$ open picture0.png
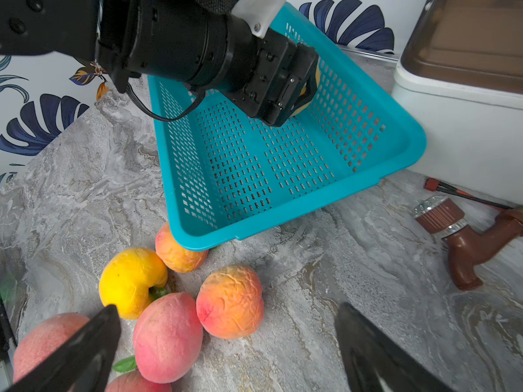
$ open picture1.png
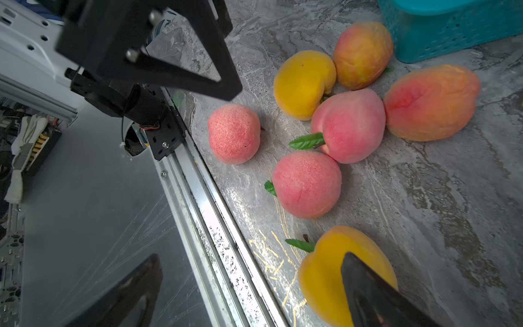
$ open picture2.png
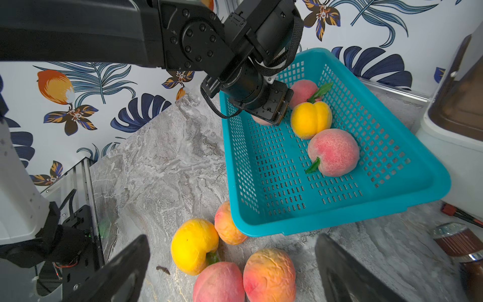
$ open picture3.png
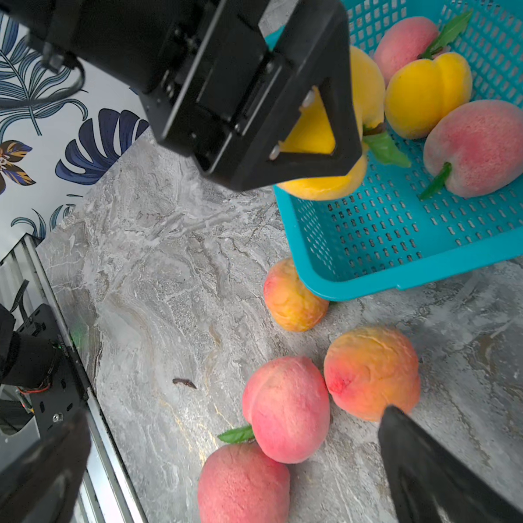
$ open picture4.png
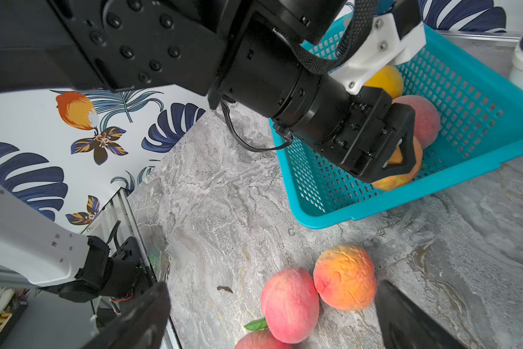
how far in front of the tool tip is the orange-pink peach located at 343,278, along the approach 3.9 inches
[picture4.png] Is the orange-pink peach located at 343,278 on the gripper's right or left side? right
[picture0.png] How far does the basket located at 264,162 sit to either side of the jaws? right: 2.1 inches
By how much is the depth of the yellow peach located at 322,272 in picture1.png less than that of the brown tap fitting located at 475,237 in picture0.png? 2.8 inches
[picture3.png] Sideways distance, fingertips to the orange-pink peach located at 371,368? right: 3.9 inches
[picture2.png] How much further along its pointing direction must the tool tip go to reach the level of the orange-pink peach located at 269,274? 2.5 inches
